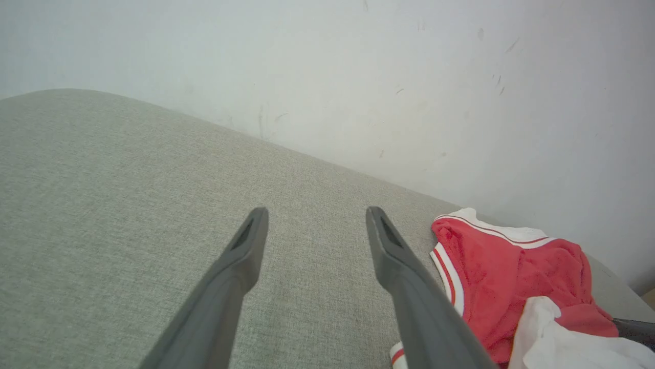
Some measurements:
For this image, is the camera closer to point [277, 73] or not, when compared with point [227, 162]? no
Give me the direct distance from point [227, 162] to point [106, 306]. (Unit: cm) Use a full sentence. Measured in 3D, the distance from point [227, 162] to point [106, 306] is 18.1 cm.
Is point [589, 163] less than 30 cm out from the lens? no
What is the depth value of point [428, 88], in cm? Use a full sentence. Point [428, 88] lies at roughly 46.0 cm from the camera.
Based on this photo, what's the distance between point [277, 73] and point [428, 88], in cm? Use a full sentence. The direct distance between point [277, 73] and point [428, 88] works out to 27.9 cm.
